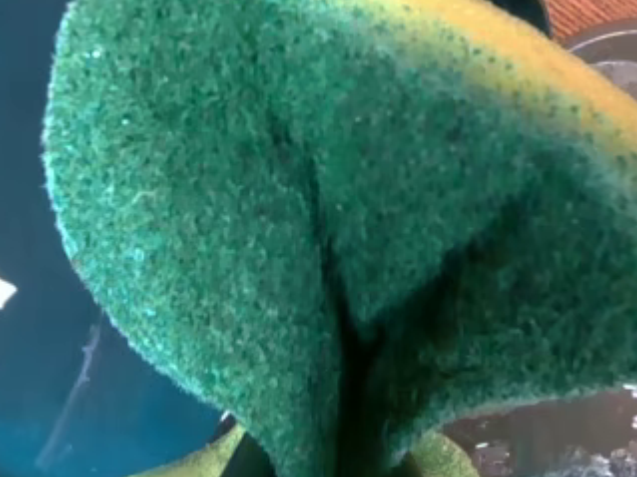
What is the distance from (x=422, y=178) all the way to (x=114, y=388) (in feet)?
0.68

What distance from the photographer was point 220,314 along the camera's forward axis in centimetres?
6.9

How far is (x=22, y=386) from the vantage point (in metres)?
0.24

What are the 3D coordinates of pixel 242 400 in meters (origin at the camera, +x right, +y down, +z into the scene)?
(-0.008, 0.017, 0.071)

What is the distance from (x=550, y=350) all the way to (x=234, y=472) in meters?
0.04

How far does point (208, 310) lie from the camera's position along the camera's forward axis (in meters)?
0.07

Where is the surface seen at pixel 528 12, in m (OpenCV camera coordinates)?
(0.055, -0.059, 0.166)

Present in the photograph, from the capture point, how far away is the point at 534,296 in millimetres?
62

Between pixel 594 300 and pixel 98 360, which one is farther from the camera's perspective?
pixel 98 360

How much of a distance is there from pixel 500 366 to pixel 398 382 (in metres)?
0.01

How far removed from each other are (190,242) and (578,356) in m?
0.04

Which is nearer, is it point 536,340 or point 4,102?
point 536,340

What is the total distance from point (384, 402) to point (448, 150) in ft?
0.09

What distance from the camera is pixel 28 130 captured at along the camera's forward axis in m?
0.20

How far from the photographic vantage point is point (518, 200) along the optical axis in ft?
0.20

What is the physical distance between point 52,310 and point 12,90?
0.250ft

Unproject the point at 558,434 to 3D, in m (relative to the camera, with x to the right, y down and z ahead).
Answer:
(0.097, 0.079, 0.265)

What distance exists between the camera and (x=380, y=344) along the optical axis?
7.0cm

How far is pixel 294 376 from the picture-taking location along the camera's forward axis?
0.228ft

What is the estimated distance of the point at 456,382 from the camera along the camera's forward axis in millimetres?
67

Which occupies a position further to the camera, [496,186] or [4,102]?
[4,102]

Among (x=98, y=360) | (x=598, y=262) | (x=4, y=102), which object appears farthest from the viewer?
(x=98, y=360)

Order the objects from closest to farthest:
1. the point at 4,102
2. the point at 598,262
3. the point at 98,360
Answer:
the point at 598,262 < the point at 4,102 < the point at 98,360
